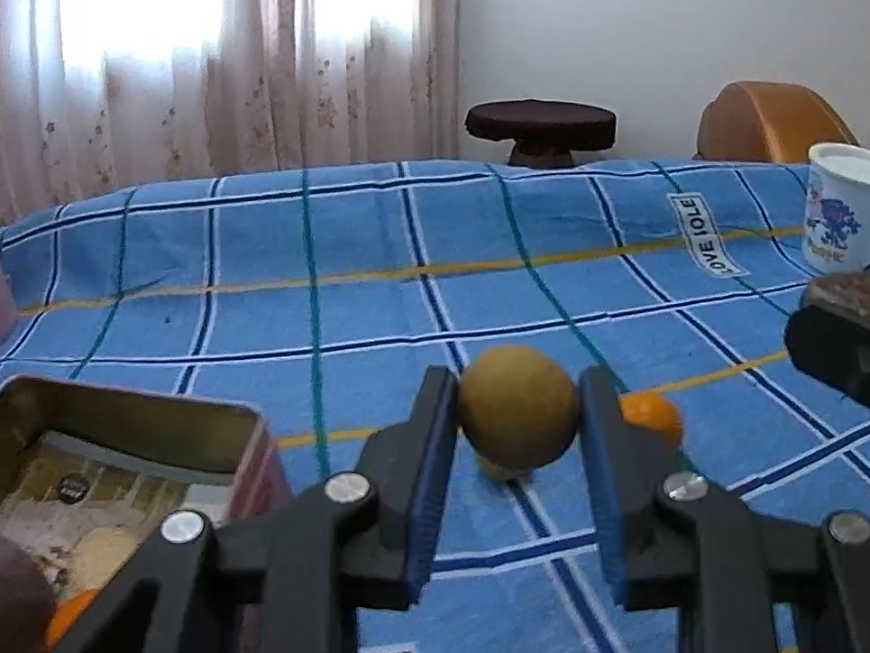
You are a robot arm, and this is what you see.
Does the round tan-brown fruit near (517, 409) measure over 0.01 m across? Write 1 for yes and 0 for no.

1

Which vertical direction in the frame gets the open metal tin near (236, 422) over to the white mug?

Up.

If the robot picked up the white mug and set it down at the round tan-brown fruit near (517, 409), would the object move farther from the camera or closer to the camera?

Closer.

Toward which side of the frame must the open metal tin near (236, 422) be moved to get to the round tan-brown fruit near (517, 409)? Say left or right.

Right.

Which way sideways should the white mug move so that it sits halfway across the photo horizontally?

Left.

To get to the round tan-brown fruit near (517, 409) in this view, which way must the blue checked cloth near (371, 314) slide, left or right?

Right.

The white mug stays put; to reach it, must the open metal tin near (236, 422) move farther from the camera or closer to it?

Farther.

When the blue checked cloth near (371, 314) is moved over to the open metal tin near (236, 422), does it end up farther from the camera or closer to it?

Closer.

